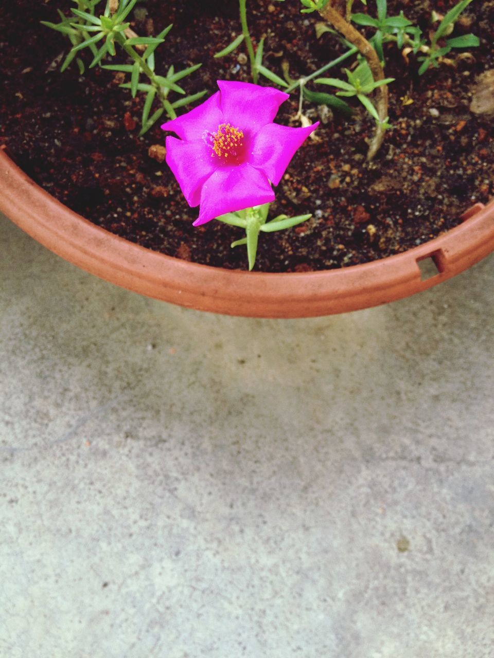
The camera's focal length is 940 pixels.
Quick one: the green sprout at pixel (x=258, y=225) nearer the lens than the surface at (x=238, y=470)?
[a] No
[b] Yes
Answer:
[b] Yes
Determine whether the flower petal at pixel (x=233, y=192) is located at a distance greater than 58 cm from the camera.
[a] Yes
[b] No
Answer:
[b] No
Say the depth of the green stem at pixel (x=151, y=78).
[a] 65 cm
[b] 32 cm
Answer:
[b] 32 cm
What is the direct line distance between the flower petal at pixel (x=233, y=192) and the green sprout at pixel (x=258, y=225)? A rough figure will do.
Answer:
5 cm
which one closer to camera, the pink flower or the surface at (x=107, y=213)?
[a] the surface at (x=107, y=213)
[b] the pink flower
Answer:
[b] the pink flower
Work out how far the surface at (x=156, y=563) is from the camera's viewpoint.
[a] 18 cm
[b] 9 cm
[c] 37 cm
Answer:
[c] 37 cm
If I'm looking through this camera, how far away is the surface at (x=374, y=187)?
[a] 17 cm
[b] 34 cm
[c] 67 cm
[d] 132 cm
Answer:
[b] 34 cm
